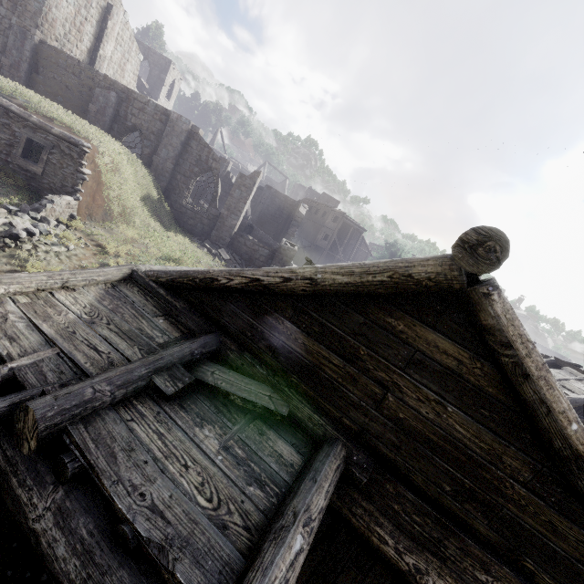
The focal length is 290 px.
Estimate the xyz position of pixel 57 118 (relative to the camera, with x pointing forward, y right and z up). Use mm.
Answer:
(12391, -9971, 7376)

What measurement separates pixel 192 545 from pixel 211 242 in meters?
20.2

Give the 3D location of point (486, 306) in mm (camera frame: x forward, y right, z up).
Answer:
(2756, 1839, -133)

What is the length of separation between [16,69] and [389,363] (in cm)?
2729

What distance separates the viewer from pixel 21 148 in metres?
11.8

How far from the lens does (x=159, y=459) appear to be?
2.71 metres

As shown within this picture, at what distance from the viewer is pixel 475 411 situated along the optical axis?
3.03 meters

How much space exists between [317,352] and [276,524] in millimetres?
1824

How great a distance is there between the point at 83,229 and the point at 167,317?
1046 cm

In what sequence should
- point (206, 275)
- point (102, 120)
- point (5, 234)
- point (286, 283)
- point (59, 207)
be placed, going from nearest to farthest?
point (286, 283), point (206, 275), point (5, 234), point (59, 207), point (102, 120)

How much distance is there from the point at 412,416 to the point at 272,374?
6.06 ft

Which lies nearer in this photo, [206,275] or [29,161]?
[206,275]

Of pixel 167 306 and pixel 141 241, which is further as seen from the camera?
pixel 141 241

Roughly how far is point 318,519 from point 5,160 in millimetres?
16814

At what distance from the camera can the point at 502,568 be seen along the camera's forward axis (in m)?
2.95

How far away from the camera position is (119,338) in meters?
3.70

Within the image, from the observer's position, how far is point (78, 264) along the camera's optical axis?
401 inches

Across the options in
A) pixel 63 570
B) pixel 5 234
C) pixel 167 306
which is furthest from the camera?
pixel 5 234

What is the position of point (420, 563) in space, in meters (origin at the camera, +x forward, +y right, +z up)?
(3.16, 1.39, -2.94)

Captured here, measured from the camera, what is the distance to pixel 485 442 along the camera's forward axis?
3014mm

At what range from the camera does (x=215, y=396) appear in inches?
144

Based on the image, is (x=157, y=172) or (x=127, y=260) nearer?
(x=127, y=260)

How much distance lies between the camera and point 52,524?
7.44ft
